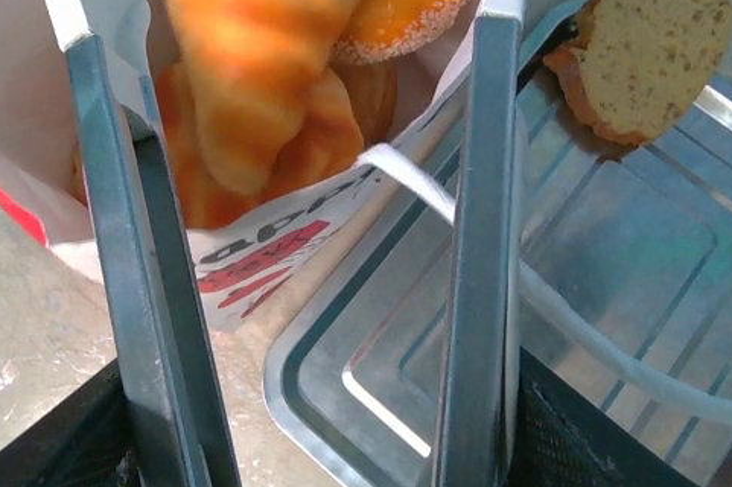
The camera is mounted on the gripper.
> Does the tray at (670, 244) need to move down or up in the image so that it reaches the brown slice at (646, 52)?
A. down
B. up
B
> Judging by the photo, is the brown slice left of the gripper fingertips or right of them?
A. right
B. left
A
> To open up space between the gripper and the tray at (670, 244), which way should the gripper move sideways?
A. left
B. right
A
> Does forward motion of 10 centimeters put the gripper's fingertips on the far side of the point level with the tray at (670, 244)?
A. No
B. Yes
A
